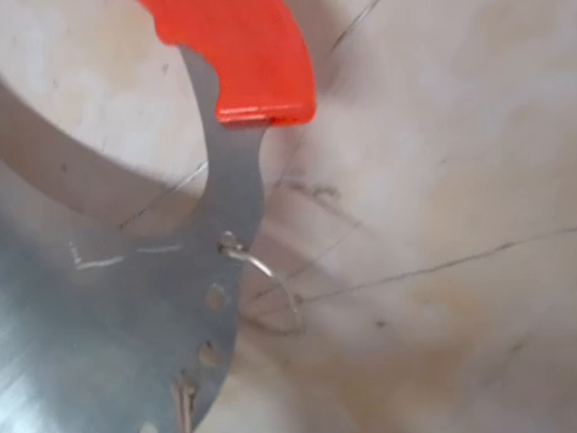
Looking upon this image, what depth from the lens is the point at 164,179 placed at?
14.2 centimetres

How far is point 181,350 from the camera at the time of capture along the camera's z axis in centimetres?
13.2

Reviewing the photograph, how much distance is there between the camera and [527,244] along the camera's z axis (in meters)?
0.141

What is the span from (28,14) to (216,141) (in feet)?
0.216

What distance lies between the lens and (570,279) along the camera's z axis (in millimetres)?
141

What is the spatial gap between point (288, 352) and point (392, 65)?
0.070 metres

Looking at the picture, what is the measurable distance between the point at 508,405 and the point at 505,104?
63mm

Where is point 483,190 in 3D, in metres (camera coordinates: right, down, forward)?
(0.043, -0.006, 0.143)

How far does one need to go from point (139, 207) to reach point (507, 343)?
8.9 centimetres

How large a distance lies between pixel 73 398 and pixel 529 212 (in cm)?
11.2

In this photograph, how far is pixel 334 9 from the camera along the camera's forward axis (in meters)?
0.148

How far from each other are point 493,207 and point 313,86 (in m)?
0.049

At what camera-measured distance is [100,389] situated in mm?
130

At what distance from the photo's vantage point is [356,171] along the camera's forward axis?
0.143 m

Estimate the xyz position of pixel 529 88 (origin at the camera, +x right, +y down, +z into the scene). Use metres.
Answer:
(0.055, -0.029, 0.145)

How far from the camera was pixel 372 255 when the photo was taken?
0.461 ft

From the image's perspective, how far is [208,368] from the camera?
13.3 cm

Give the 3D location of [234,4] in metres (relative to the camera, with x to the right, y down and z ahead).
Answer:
(-0.014, -0.050, 0.139)
